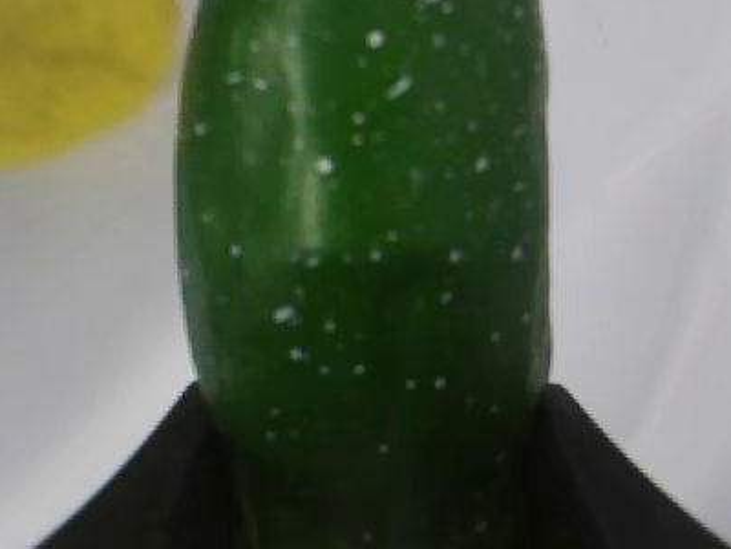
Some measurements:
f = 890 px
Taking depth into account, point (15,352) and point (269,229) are 0.185 metres apart.
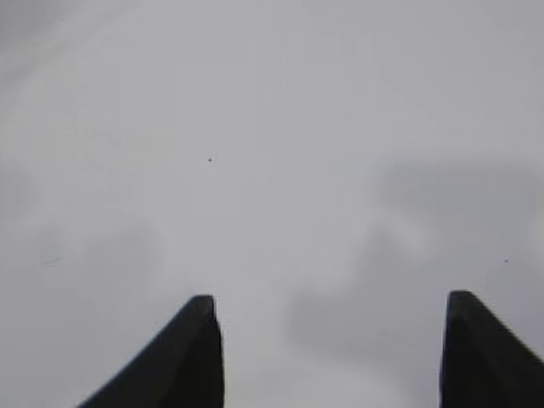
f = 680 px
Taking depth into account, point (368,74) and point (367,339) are 0.193 metres apart.
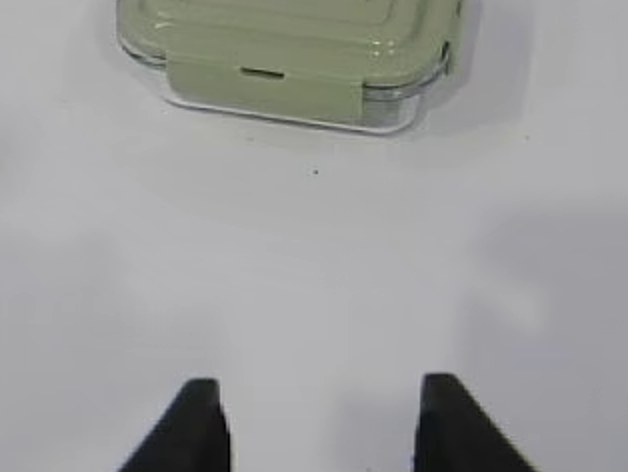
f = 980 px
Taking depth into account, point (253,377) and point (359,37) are 0.148 metres apart.
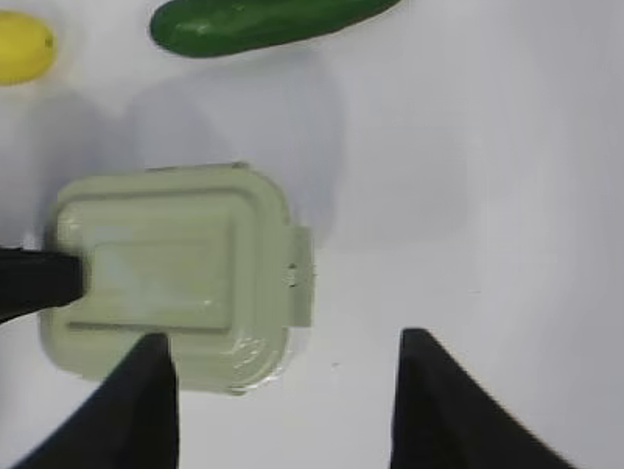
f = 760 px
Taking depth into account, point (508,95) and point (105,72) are 0.276 metres apart.
